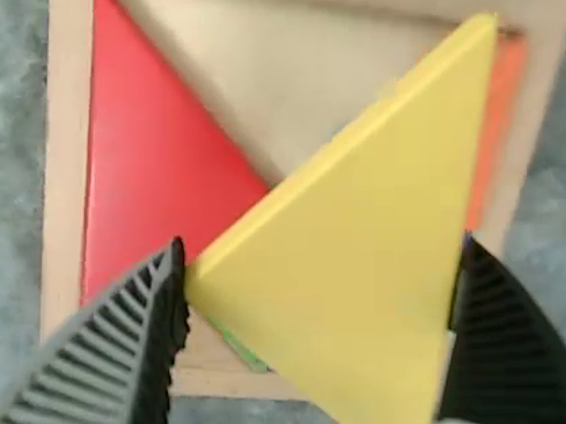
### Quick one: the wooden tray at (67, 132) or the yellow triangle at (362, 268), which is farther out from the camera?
the wooden tray

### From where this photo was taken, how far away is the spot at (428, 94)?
9.3 cm

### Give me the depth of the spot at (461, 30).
9.3 cm

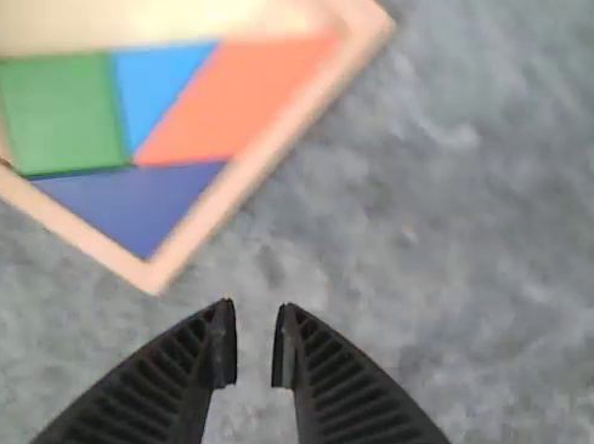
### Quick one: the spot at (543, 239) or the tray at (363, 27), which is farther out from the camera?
the spot at (543, 239)

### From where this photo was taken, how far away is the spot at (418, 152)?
19.0 cm

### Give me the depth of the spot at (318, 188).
19.2 cm

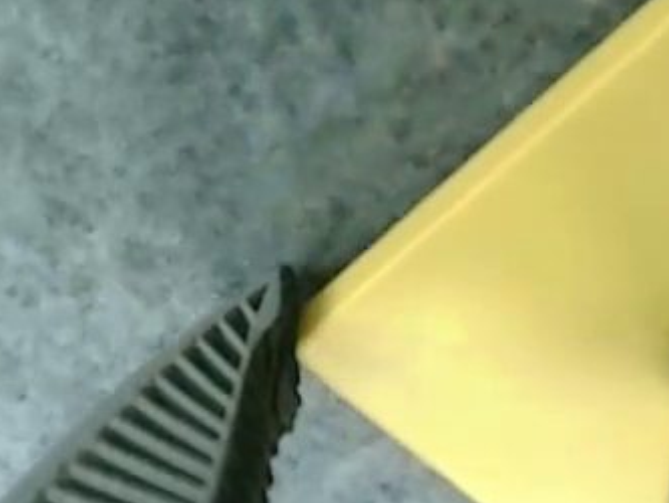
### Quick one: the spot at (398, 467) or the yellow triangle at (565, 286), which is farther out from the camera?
the spot at (398, 467)

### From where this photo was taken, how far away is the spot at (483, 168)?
10.0 cm

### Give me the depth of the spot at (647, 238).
10.0 cm

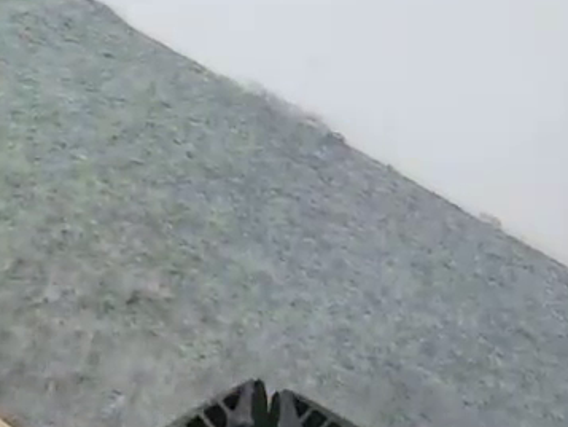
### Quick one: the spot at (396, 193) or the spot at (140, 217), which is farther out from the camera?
the spot at (396, 193)

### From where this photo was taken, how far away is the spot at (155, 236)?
31.0 cm

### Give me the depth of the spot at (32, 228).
29.0 cm

